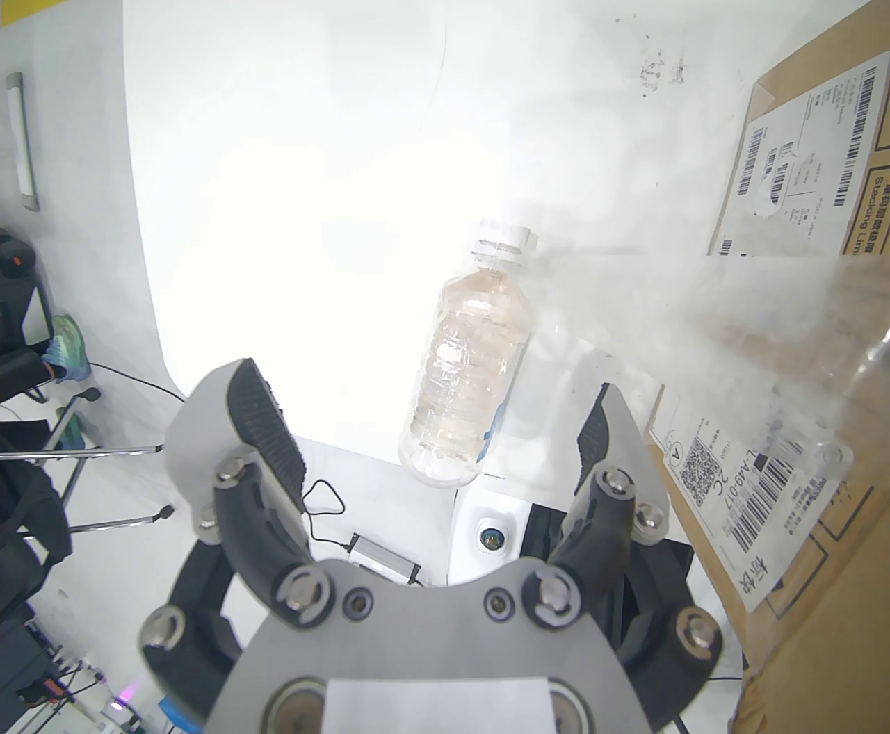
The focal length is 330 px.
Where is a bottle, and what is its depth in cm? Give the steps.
Position in the image: (483, 317)
Edges: (436, 487), (510, 225)
Size in the image = √((510 - 436)² + (487 - 225)²) = 272 px
Actual size ≈ 17.6 cm
Depth = focal length · actual size / size in the image = 330 · 17.6 / 272 = 21.4 cm
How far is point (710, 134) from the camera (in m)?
0.174
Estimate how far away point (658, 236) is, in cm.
20.0
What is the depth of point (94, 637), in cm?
234.8
